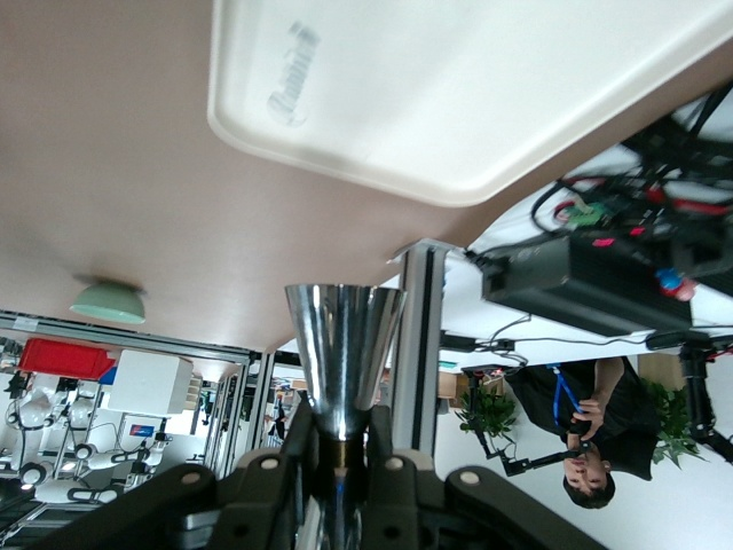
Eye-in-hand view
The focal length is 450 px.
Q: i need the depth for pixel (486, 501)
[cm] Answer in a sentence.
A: Along the camera's viewing axis, pixel (486, 501) is 10.1 cm out.
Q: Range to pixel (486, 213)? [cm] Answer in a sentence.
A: The camera sees pixel (486, 213) at a depth of 41.0 cm.
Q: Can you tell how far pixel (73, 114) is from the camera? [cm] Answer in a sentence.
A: Seen from the camera, pixel (73, 114) lies at a depth of 33.3 cm.
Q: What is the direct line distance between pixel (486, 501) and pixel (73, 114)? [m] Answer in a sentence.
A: A string stretched from pixel (486, 501) to pixel (73, 114) would measure 0.384 m.
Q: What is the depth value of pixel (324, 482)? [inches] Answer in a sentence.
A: From the lens, pixel (324, 482) is about 5.5 in away.
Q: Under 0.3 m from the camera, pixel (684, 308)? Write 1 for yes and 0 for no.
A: 0
